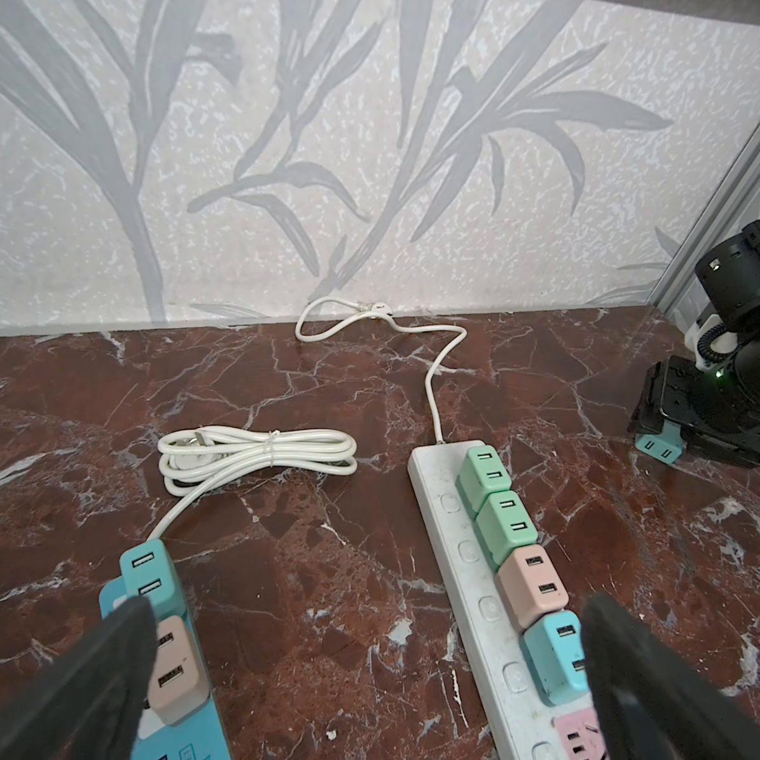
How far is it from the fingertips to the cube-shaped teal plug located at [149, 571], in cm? 23
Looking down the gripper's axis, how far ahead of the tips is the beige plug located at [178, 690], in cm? 7
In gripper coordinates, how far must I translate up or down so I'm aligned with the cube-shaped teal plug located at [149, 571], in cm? 13 down
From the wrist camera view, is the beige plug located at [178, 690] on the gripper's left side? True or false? true
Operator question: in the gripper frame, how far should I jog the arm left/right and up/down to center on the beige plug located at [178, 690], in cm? 10 left, then 16 down
